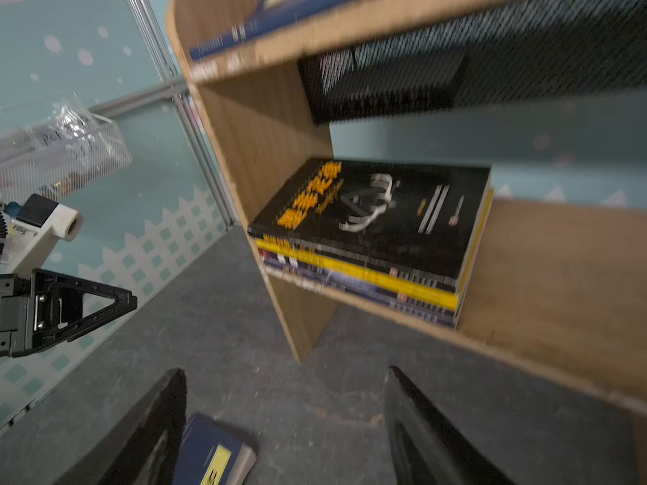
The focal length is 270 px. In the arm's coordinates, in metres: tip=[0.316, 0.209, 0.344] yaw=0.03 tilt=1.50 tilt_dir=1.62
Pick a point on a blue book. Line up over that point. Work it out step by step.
Blue book: at (265, 21)
Spot straight below the gripper: below the picture
Gap right in the picture ≈ 0.019 m
Gap up in the picture ≈ 0.157 m
Picture right, in the arm's axes = (cos(yaw), sin(yaw)) = (cos(0.03), sin(0.03)) = (1.000, 0.030)
Picture up, in the arm's axes = (-sin(yaw), cos(yaw)) = (-0.030, 1.000)
Move = gap right · picture right + gap up · picture up = 0.019 · (1.000, 0.030) + 0.157 · (-0.030, 1.000) = (0.014, 0.158) m
Target = tip + move = (0.316, 0.209) + (0.014, 0.158) = (0.330, 0.367) m
Length of the move = √(0.014² + 0.158²) = 0.159 m
Lined up already (within 0.02 m)? 0.159 ≥ 0.02, so no
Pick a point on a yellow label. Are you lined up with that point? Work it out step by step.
Yellow label: at (219, 462)
Spot straight below the gripper: below the picture
Gap right in the picture ≈ -0.166 m
Gap up in the picture ≈ 0.105 m
Picture right, in the arm's axes = (cos(yaw), sin(yaw)) = (cos(0.03), sin(0.03)) = (1.000, 0.030)
Picture up, in the arm's axes = (-sin(yaw), cos(yaw)) = (-0.030, 1.000)
Move = gap right · picture right + gap up · picture up = -0.166 · (1.000, 0.030) + 0.105 · (-0.030, 1.000) = (-0.169, 0.100) m
Target = tip + move = (0.316, 0.209) + (-0.169, 0.100) = (0.147, 0.309) m
Length of the move = √((-0.169)² + 0.100²) = 0.196 m
Lined up (within 0.02 m)? 0.196 ≥ 0.02, so no
